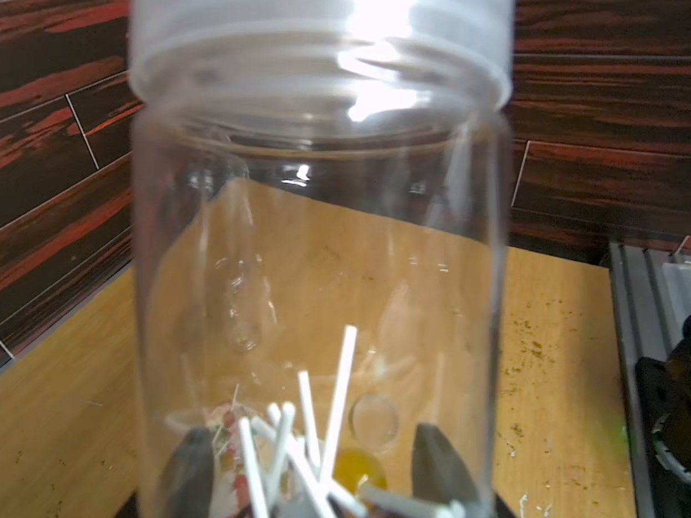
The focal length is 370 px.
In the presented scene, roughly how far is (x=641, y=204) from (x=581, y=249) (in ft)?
0.326

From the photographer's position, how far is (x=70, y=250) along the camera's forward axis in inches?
20.74

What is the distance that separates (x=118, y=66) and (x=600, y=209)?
0.761 metres

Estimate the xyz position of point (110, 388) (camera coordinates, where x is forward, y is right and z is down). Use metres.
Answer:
(0.443, -0.291, 0.149)

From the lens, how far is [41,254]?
1.605 feet

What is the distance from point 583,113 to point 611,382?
31.8 centimetres

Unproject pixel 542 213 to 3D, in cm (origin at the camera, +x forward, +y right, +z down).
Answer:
(62.5, 30.6, -7.0)

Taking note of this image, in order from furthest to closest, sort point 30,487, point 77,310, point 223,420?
point 77,310 → point 30,487 → point 223,420

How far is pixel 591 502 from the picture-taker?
374mm

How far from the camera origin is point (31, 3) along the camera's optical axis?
0.413m

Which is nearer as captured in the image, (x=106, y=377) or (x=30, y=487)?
(x=30, y=487)

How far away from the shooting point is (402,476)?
8.1cm

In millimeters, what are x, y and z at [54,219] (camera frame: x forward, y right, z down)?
(495, -421, -53)

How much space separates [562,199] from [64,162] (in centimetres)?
73.9

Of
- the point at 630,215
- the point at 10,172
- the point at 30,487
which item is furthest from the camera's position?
the point at 630,215

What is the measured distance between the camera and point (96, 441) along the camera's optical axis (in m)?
0.398

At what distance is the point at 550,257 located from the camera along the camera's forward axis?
60.6 centimetres

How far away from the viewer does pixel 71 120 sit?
48.9 cm

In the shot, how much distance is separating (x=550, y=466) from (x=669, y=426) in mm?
109

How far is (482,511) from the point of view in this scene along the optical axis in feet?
0.229

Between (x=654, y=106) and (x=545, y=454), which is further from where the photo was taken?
(x=654, y=106)

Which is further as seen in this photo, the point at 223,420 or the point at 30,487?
the point at 30,487

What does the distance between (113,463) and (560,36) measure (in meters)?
0.698
